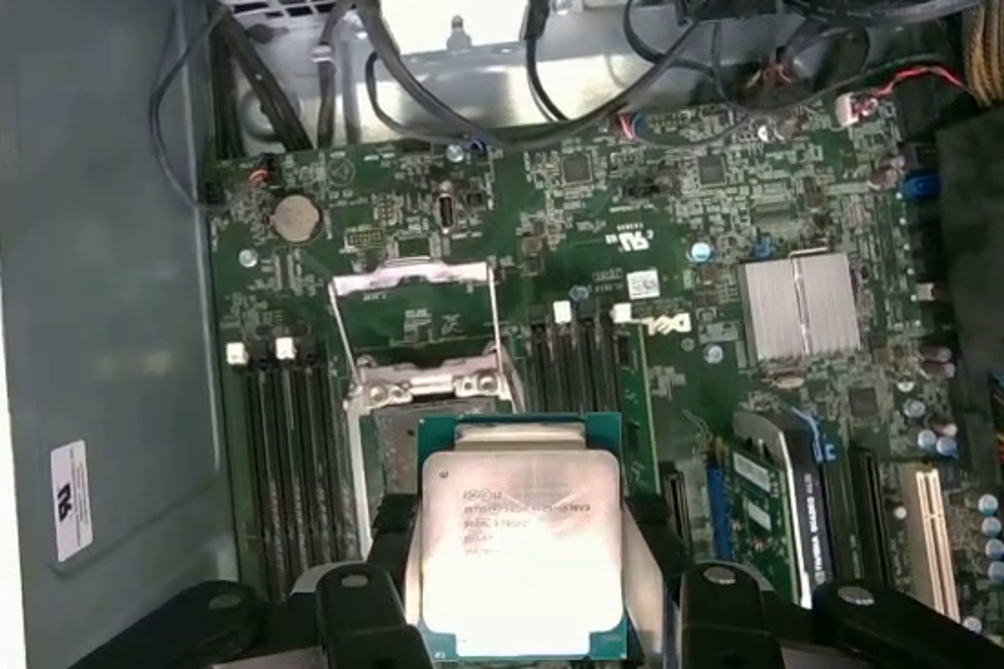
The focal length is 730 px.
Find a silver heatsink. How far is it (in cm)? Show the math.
Pixel: (802, 305)
Edges: (747, 314), (854, 299)
Size in pixels = √((854 - 747)² + (314 - 299)²) = 108 px
Actual size ≈ 4.6 cm
Distance = focal length · actual size / size in pixels = 730 · 4.6 / 108 = 31.1 cm
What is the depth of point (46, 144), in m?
0.201
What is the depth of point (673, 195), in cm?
31.3
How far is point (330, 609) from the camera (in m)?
0.101
